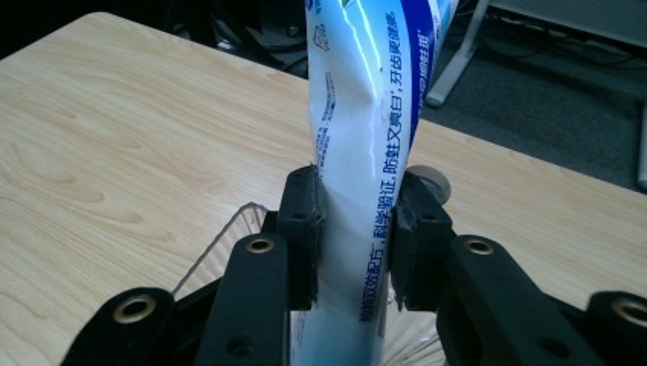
measured distance pixel (x=487, y=199) to the upright toothpaste tube at (x=374, y=138) = 261 millimetres
the upright toothpaste tube at (x=374, y=138) distance from viewpoint = 79 millimetres
distance from camera to pixel (x=486, y=322) = 54 millimetres
distance camera to pixel (x=475, y=115) = 1256 millimetres
pixel (x=99, y=80) vs pixel (x=194, y=229) farther = Pixel (x=99, y=80)
